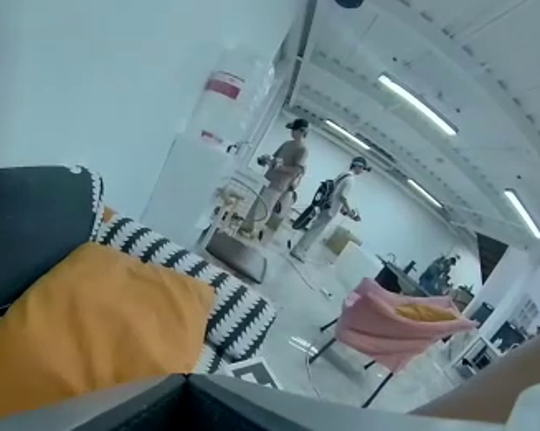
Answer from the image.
[request] From the viewpoint of this shot, is pixel column 374, row 286 under 30 inches away? Write 1 for yes and 0 for no.
[reply] 0
[request] Could you estimate how far the pink chair near column 412, row 316 is from the camera? Reply in plain English.
[reply] The distance from the camera to the pink chair near column 412, row 316 is 58.0 inches.
[request] Looking at this photo, is pixel column 101, row 344 or pixel column 124, row 139 farther from where the picture was taken? Reply in plain English.
[reply] Of pixel column 101, row 344 and pixel column 124, row 139, the more remote from the camera is pixel column 124, row 139.
[request] Are the camera and pixel column 240, row 347 separated by more than 20 inches? Write 1 for yes and 0 for no.
[reply] 1
